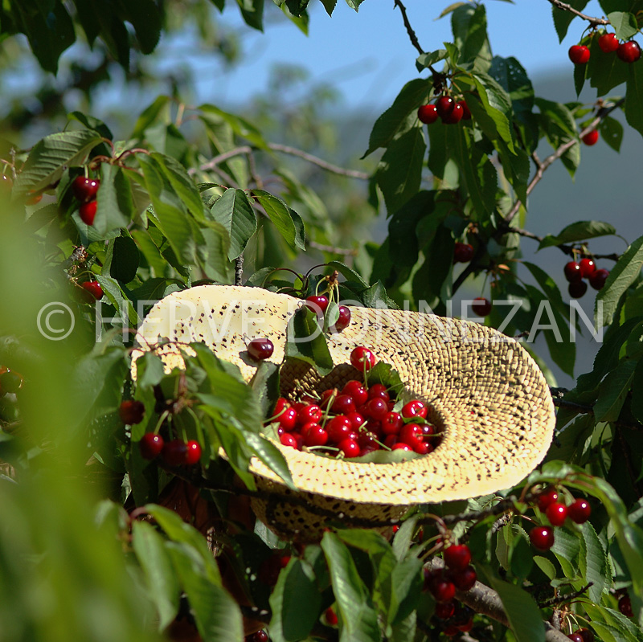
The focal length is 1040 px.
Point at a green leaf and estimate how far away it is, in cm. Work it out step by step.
Position in the image: (169, 211)
Edges: (144, 154), (192, 262)
Size in the image = √((192 - 144)² + (262 - 154)²) = 118 px
True size ≈ 10.0 cm
Depth = focal length × true size / size in the image = 1040 × 10.0 / 118 = 88.1 cm
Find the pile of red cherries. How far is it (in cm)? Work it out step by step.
Position in the image: (354, 418)
Edges: (271, 416), (435, 426)
Size in the image = √((435 - 271)² + (426 - 416)²) = 164 px
True size ≈ 16.4 cm
Depth = focal length × true size / size in the image = 1040 × 16.4 / 164 = 104.0 cm
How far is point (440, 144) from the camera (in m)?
1.479
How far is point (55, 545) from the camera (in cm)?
54.4
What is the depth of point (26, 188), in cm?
91.9
